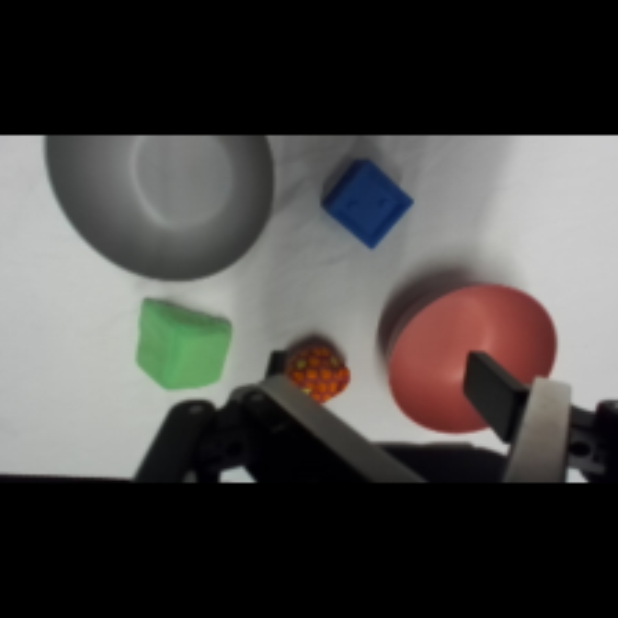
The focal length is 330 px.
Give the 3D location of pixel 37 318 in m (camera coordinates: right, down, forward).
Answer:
(-0.298, 0.006, 0.364)

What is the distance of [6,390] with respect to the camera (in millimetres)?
394

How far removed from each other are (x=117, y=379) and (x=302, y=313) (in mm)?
235

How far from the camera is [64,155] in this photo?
10.46 inches

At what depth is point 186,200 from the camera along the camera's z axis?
32.9 cm

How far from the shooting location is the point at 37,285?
351 mm

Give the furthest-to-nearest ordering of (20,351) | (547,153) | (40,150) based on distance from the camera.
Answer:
(20,351) → (547,153) → (40,150)

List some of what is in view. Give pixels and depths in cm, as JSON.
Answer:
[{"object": "blue cube", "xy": [368, 202], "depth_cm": 29.6}, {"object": "light green block", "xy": [183, 343], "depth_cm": 33.6}, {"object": "pink bowl", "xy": [434, 351], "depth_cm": 40.4}, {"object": "grey metallic bowl", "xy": [158, 200], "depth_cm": 32.7}]

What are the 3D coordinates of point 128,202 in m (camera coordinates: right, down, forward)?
(-0.174, -0.106, 0.319)

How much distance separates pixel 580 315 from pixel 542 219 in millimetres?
137

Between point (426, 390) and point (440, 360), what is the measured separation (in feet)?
0.134

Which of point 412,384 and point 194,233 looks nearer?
point 194,233

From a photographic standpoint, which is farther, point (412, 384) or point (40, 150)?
point (412, 384)

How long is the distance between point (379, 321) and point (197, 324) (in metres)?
0.203

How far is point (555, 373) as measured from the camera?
0.431 m

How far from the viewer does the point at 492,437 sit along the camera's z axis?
0.461 meters

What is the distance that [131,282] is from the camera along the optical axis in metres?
0.356

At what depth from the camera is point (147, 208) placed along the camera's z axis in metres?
0.328
